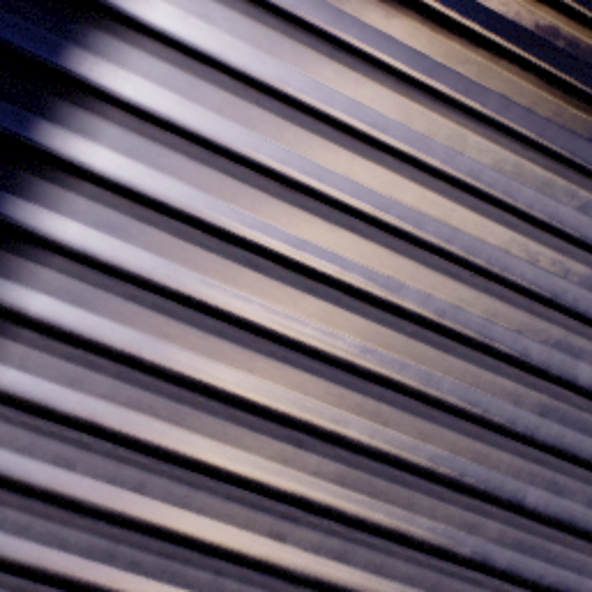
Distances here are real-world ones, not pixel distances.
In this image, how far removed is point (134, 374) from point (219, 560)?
389mm

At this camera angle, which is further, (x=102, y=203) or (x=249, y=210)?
(x=249, y=210)

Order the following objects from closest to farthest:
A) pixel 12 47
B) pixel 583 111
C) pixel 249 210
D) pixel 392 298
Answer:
pixel 12 47, pixel 249 210, pixel 392 298, pixel 583 111

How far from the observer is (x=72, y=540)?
1288mm

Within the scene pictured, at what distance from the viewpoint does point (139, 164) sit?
49.6 inches

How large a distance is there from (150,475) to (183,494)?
0.23ft

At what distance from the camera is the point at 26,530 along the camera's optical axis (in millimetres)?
1260

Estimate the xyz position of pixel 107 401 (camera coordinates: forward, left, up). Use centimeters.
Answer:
(128, 34, -19)

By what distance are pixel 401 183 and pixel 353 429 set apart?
479 mm

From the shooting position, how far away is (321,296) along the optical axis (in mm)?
1393

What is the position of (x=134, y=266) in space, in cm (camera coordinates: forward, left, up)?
(127, 29, 5)

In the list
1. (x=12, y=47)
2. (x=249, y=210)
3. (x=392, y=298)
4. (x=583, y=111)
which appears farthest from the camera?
(x=583, y=111)

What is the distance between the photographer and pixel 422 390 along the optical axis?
1481mm

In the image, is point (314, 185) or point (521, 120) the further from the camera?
point (521, 120)

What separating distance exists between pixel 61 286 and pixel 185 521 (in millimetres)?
487

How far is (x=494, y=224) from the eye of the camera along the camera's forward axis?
58.8 inches

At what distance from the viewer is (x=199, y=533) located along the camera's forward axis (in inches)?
53.6

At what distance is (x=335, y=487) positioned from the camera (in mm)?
1442

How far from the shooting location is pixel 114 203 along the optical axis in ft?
4.11

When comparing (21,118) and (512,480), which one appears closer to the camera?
(21,118)

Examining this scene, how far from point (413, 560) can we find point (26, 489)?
764 millimetres

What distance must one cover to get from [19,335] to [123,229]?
10.0 inches

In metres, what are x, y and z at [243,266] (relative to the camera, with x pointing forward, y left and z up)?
(1.34, 0.10, 0.06)
